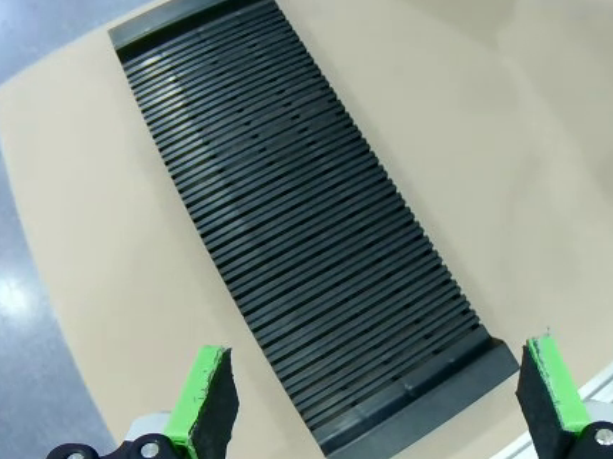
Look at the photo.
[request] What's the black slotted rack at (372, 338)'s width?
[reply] 176 mm
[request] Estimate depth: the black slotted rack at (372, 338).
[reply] The camera is 432 mm from the black slotted rack at (372, 338).
